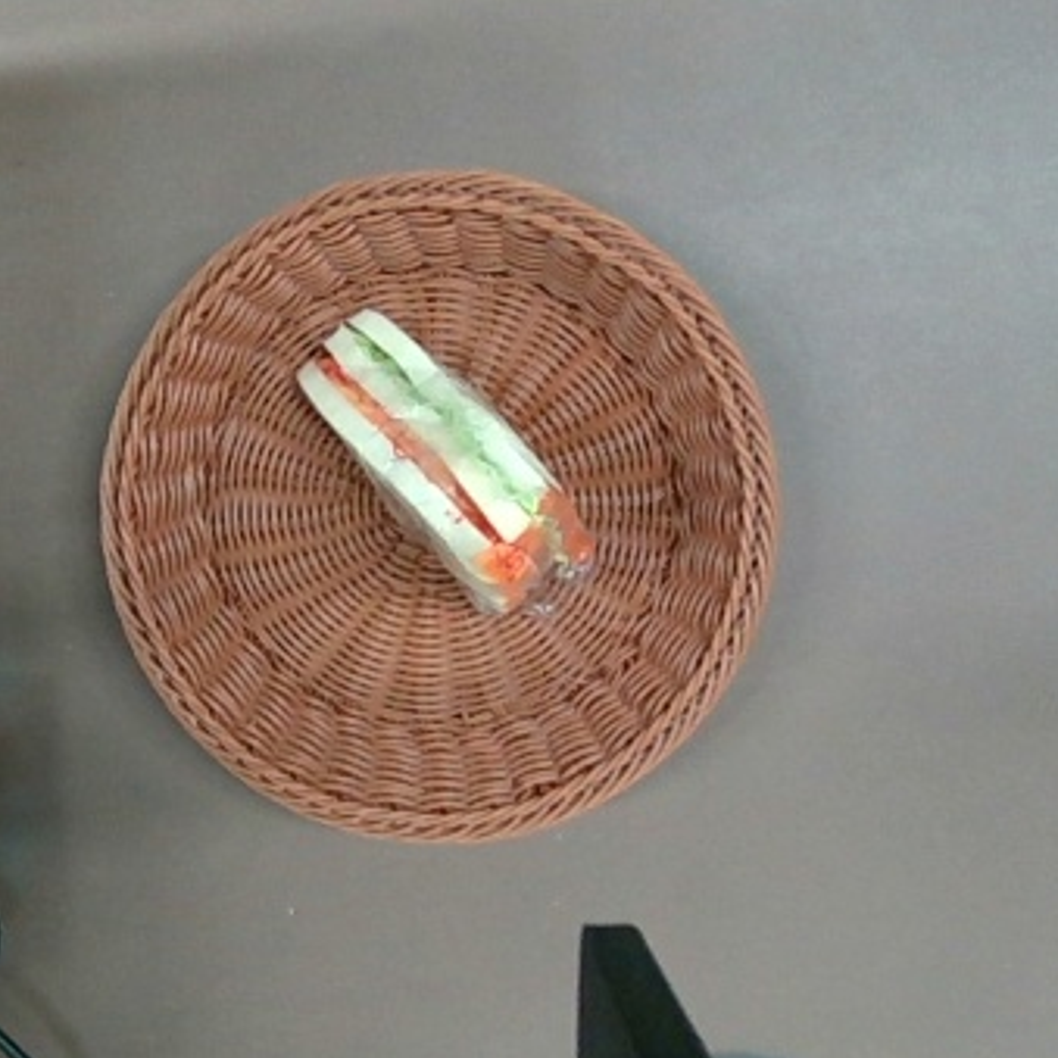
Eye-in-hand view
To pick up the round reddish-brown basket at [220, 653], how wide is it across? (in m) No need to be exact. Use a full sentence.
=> The span of the round reddish-brown basket at [220, 653] from edge to edge is 0.29 m.
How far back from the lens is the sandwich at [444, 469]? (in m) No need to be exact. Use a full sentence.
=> From the lens, the sandwich at [444, 469] is about 0.47 m away.
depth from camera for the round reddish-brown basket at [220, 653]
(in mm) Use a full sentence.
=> The z-distance from the camera to the round reddish-brown basket at [220, 653] is 564 mm.
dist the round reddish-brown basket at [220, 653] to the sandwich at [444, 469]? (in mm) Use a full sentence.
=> The actual distance between the round reddish-brown basket at [220, 653] and the sandwich at [444, 469] is close to 159 mm.
